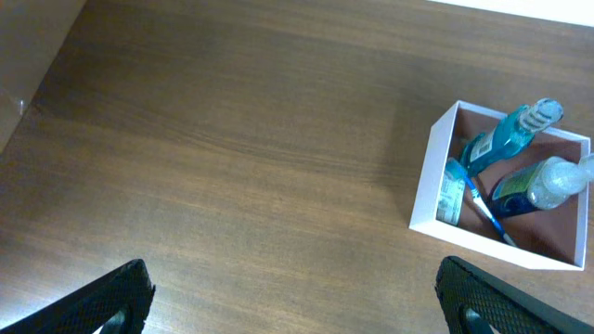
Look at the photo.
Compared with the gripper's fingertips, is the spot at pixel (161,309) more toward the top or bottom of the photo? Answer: bottom
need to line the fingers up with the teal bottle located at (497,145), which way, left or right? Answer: right
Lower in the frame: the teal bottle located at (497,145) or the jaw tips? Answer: the jaw tips
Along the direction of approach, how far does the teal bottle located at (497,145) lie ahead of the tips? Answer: about 0.310 m
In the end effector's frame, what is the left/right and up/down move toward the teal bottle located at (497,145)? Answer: 0.271 m right, 0.079 m down
